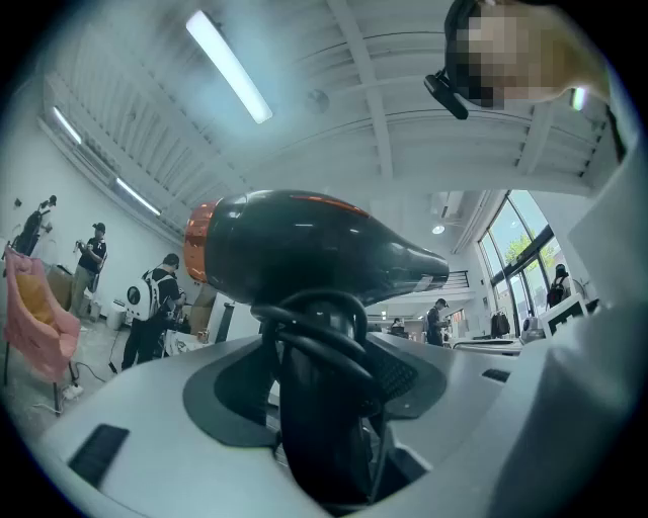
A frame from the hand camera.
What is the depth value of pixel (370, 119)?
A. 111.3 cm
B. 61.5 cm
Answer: A. 111.3 cm
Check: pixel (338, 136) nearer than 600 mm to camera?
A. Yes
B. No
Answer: B. No
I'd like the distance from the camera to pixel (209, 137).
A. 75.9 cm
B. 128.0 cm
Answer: B. 128.0 cm
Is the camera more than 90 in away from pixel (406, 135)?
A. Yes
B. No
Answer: B. No
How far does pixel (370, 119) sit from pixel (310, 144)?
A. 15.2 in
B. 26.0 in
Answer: B. 26.0 in
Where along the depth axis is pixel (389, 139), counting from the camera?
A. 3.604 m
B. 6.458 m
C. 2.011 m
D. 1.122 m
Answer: D. 1.122 m
